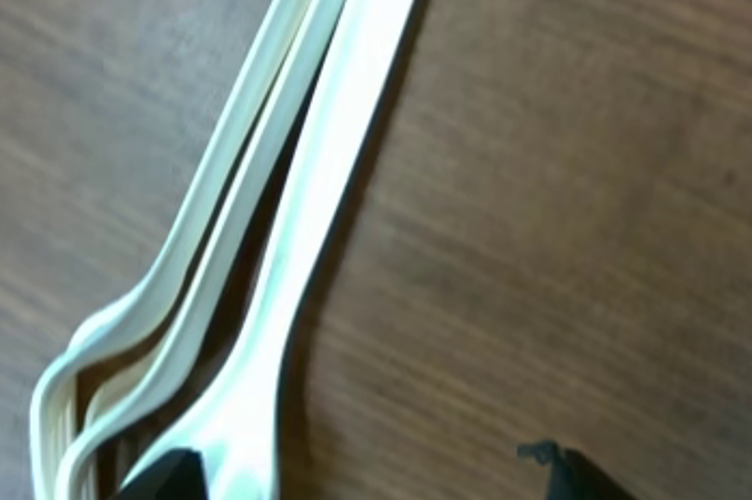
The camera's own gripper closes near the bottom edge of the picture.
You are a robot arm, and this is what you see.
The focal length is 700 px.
**Question:** Could you tell me how far to the left or right the white plastic fork at (229, 425) is from the fingers?
**Answer:** left: 2.7 centimetres

**Question:** distance camera the white plastic fork at (229, 425)
**Answer:** 12.9 centimetres

